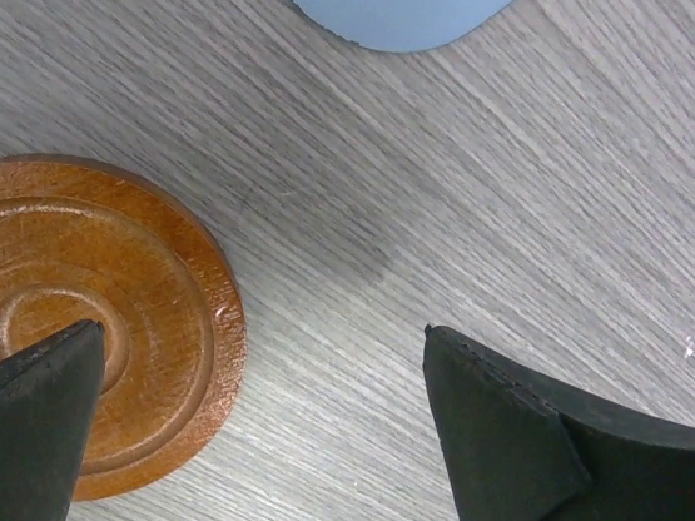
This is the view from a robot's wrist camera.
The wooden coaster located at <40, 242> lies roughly 6.5 centimeters from the fingertips.
